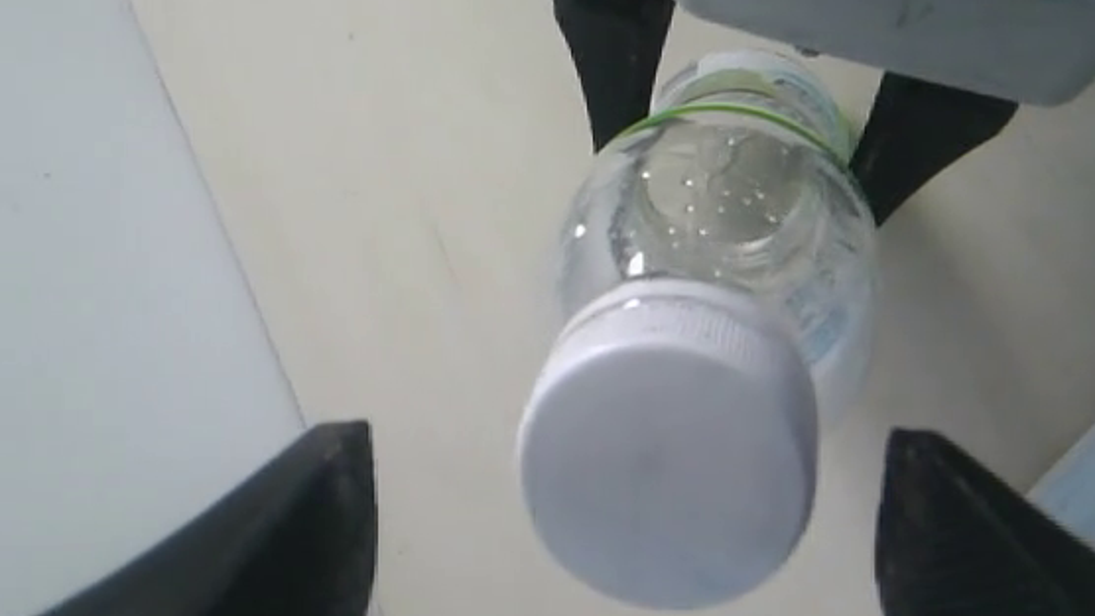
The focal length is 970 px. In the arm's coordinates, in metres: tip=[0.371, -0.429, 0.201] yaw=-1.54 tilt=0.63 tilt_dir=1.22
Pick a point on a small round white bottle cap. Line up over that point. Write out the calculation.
Small round white bottle cap: pixel (666, 445)
Going straight down, the gripper lands at: (639, 497)
Gap right in the image: about 0.004 m
Gap up in the image: about 0.009 m
Image right, in the arm's axes = (cos(yaw), sin(yaw)) = (cos(-1.54), sin(-1.54)) = (0.031, -1.000)
Image up, in the arm's axes = (-sin(yaw), cos(yaw)) = (1.000, 0.031)
Move = gap right * image right + gap up * image up = 0.004 * (0.031, -1.000) + 0.009 * (1.000, 0.031) = (0.009, -0.004) m
Goal = tip + move = (0.371, -0.429) + (0.009, -0.004) = (0.380, -0.433) m
Length of the move = sqrt(0.009^2 + (-0.004)^2) = 0.010 m
Lined up before the move (within 0.02 m)? 0.010 < 0.02, so yes
